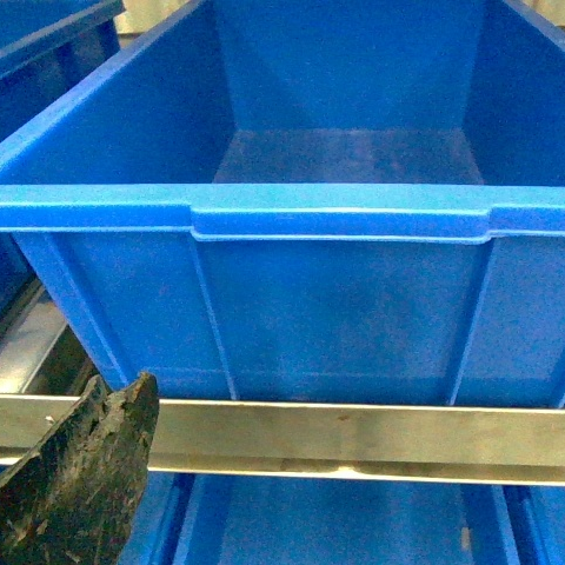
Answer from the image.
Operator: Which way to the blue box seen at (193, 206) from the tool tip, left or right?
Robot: From what I can see, left.
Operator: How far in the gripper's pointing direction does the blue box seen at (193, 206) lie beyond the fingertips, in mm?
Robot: Roughly 98mm.
